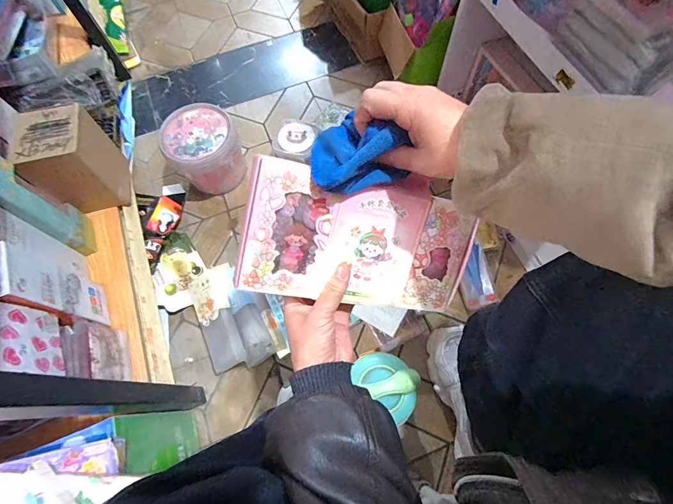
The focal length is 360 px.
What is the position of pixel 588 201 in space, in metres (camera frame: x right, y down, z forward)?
(0.159, -0.032, 0.224)

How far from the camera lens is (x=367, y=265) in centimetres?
37.4

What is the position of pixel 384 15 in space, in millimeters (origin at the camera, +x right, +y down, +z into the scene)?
(107, -529, 796)

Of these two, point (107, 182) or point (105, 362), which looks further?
point (107, 182)

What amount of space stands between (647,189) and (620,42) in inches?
13.79

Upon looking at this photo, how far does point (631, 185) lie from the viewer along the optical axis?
0.210 m

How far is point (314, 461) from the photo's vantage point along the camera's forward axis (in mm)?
279

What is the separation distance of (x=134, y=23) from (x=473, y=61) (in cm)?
92.5

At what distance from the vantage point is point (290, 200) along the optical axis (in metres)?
0.329

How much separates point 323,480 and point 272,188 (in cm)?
24.0

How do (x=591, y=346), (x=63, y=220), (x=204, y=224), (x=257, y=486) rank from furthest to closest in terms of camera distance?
(x=204, y=224) > (x=63, y=220) > (x=591, y=346) > (x=257, y=486)

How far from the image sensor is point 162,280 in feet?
2.322

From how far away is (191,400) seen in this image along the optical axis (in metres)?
0.595

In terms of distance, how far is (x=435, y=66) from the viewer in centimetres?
75.3

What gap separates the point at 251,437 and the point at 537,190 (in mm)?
289

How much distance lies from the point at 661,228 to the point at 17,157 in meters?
0.748

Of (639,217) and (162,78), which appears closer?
(639,217)

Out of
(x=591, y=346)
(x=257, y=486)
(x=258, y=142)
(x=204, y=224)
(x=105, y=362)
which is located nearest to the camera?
(x=257, y=486)

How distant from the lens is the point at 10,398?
285 millimetres

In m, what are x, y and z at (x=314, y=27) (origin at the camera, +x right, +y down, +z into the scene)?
(-0.062, -0.626, 0.995)

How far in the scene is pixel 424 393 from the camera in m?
0.691

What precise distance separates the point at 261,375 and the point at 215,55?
0.845 m

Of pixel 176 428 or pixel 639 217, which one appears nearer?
pixel 639 217
